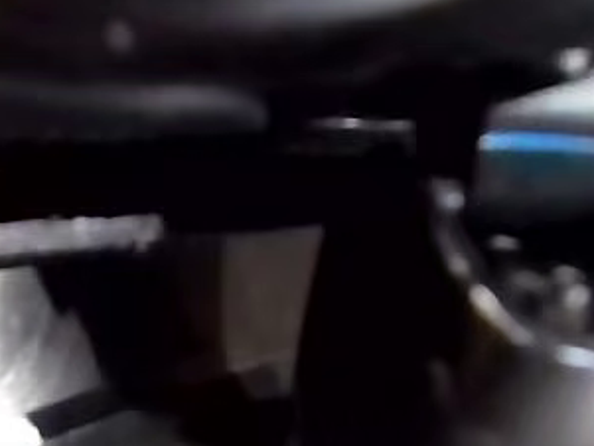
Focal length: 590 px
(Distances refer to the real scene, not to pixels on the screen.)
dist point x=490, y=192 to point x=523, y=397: 0.018 m
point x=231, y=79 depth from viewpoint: 0.054 m
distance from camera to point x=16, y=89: 0.054 m
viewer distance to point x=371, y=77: 0.056 m
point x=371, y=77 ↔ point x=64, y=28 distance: 0.027 m
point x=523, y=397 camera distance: 0.048 m
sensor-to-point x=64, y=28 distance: 0.049 m
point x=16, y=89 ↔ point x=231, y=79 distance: 0.020 m
